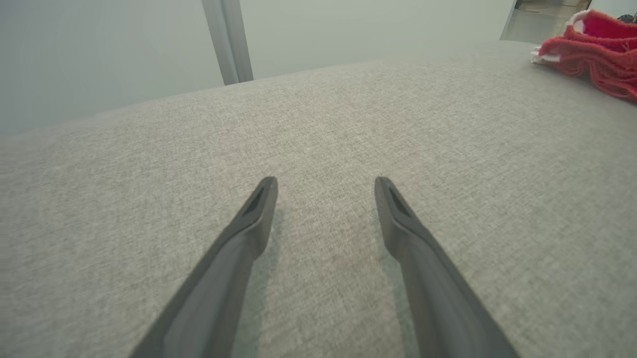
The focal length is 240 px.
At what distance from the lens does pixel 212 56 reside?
0.507 m

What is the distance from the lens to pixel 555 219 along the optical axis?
0.356 ft

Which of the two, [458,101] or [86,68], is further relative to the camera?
[86,68]

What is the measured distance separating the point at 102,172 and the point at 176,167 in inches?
1.72

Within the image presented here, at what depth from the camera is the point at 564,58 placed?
267 millimetres

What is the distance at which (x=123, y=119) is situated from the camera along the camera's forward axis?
0.653ft

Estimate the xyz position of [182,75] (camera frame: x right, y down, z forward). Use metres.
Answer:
(-0.284, -0.201, 0.500)

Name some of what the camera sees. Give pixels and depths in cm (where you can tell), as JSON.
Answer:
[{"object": "grey post", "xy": [226, 40], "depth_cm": 50.6}, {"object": "garment", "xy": [596, 59]}]

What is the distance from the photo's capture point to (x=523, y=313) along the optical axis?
0.080 m

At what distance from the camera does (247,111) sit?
0.634 ft

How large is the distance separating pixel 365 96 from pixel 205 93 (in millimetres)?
151

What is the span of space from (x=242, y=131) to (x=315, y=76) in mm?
131

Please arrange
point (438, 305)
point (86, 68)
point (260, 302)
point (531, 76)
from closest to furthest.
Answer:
point (438, 305)
point (260, 302)
point (531, 76)
point (86, 68)

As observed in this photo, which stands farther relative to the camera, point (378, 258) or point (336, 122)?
point (336, 122)

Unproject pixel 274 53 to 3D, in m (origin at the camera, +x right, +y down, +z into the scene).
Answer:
(-0.103, -0.281, 0.572)

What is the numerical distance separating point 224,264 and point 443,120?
170mm

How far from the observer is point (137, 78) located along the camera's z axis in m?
0.466

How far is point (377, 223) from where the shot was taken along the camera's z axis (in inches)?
4.23
